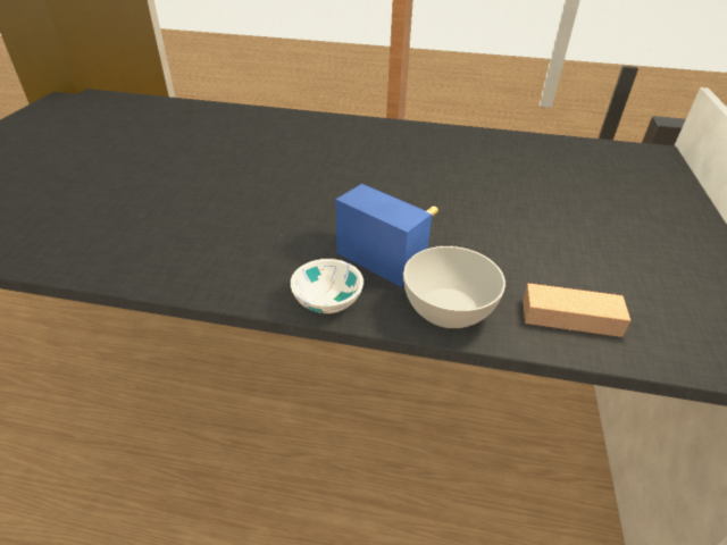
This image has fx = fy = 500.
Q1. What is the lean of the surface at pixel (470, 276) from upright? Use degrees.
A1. ~29°

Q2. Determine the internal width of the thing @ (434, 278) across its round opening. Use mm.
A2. ~162 mm

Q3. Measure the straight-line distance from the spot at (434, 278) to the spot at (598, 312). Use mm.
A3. ~277 mm

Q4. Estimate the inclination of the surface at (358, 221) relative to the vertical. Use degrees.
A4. ~0°

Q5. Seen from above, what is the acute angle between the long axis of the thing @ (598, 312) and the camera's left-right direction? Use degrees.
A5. ~11°

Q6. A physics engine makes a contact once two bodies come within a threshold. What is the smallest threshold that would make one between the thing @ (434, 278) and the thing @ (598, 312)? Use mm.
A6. ~52 mm

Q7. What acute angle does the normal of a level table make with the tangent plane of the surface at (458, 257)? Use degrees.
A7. ~10°

